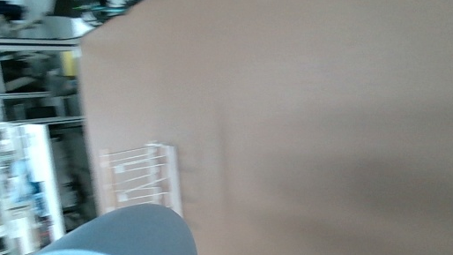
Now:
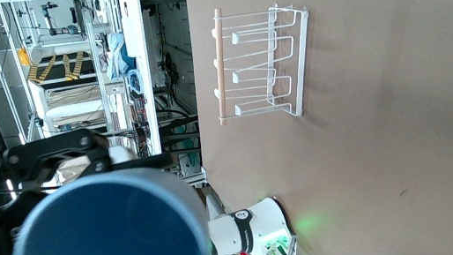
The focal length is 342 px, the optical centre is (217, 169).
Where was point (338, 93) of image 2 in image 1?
[201, 203]
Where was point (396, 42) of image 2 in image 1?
[225, 167]
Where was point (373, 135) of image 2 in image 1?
[226, 230]
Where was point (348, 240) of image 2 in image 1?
out of view
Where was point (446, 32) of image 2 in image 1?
[247, 161]
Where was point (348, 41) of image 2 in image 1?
[200, 166]
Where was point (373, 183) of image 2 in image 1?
out of view
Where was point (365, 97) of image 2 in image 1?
[217, 204]
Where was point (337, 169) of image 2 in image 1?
out of view
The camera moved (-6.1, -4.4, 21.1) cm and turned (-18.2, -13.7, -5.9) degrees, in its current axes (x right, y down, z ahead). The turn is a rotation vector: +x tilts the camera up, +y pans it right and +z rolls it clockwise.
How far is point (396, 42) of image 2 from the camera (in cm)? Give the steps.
Same point in image 1: (225, 167)
Lens distortion: small
With the camera's turn undone = (225, 167) rotated by (18.2, 13.7, 5.9) degrees = (318, 57)
Disparity in x = 318 − 396 = -78 px
Pixels from centre = 318 − 217 = 101 px
Depth = (focal length × move right − pixels from centre × move ahead) ÷ disparity = (342 × (-6.1) − 101 × 21.1) ÷ (-78) = (-2086.2 − 2131.1) ÷ (-78) = -4217.3 ÷ (-78) = 54.1 cm
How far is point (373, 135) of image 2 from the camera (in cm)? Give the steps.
Same point in image 1: (226, 230)
Lens distortion: small
With the camera's turn undone = (226, 230) rotated by (18.2, 13.7, 5.9) degrees = (309, 125)
Disparity in x = 309 − 373 = -64 px
Pixels from centre = 309 − 217 = 92 px
Depth = (focal length × move right − pixels from centre × move ahead) ÷ disparity = (342 × (-6.1) − 92 × 21.1) ÷ (-64) = (-2086.2 − 1941.2) ÷ (-64) = -4027.4 ÷ (-64) = 62.9 cm
